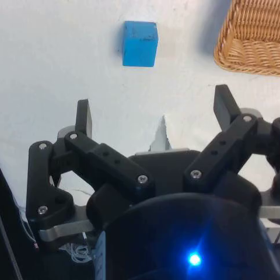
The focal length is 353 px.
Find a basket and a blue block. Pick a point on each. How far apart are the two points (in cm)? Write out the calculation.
Basket: pixel (256, 40), depth ~ 56.0 cm
Blue block: pixel (140, 43), depth ~ 52.5 cm
Offset across the image ~ 18.6 cm
Depth offset = 56.0 - 52.5 = 3.5 cm
Straight-line distance = sqrt(offset across the image**2 + depth offset**2) = sqrt(18.6**2 + 3.5**2) = 18.9 cm
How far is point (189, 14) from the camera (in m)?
0.545
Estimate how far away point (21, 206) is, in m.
0.939
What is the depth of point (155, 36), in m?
0.525
